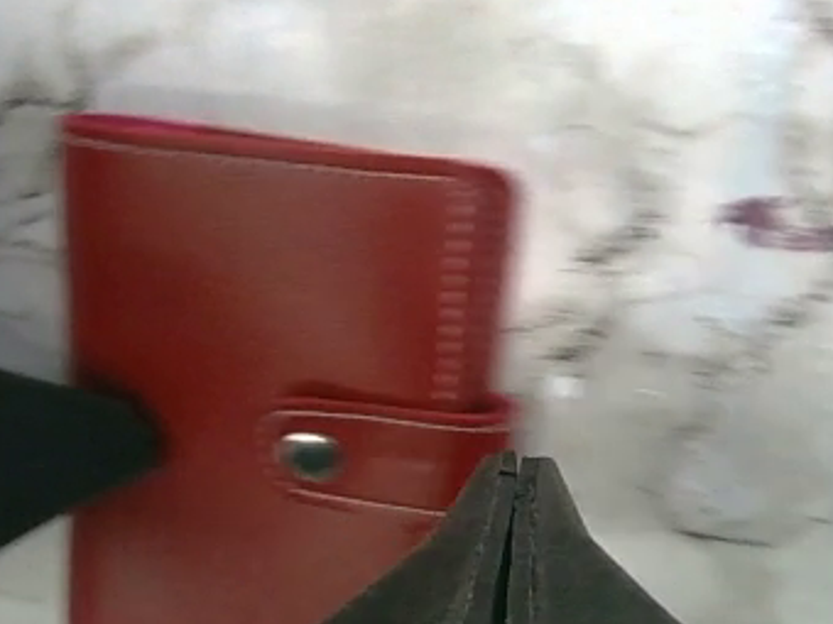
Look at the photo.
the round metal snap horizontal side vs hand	Left.
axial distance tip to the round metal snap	18 millimeters.
